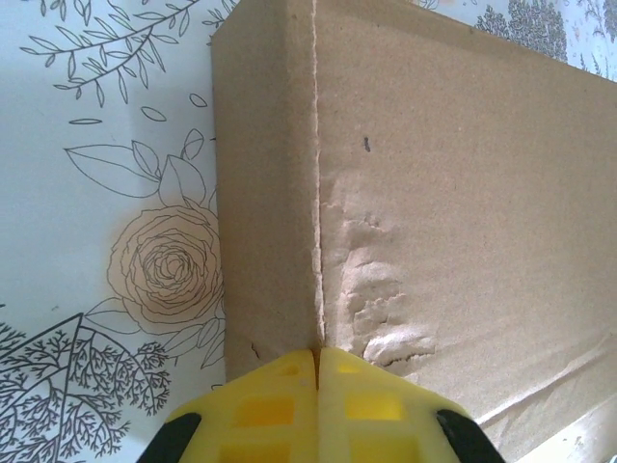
Point (598, 155) vs point (61, 366): how much deeper into the scene is the first? Answer: 7cm, approximately.
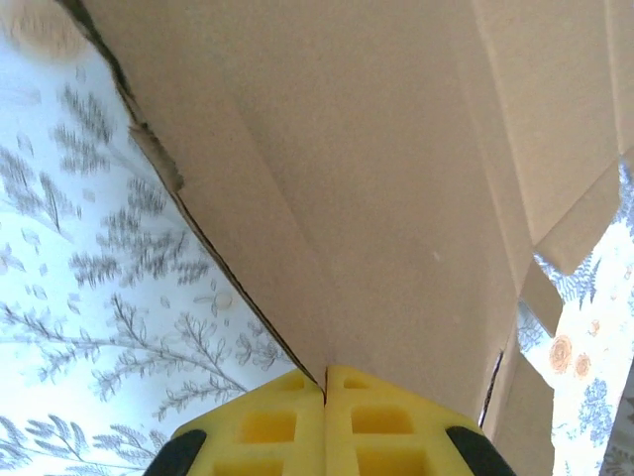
Point (519, 98) vs point (79, 291): how much deeper into the scene is the first? Answer: 11cm, approximately.
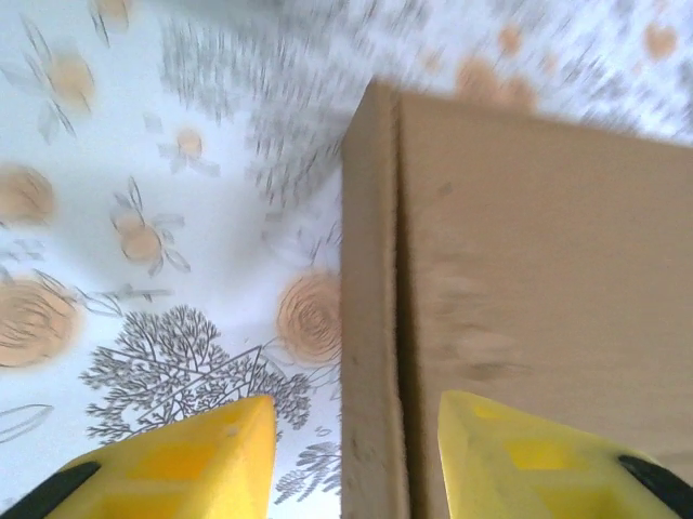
Point (492, 89) vs point (151, 21): how much deeper into the scene is the first? Answer: 11cm, approximately.
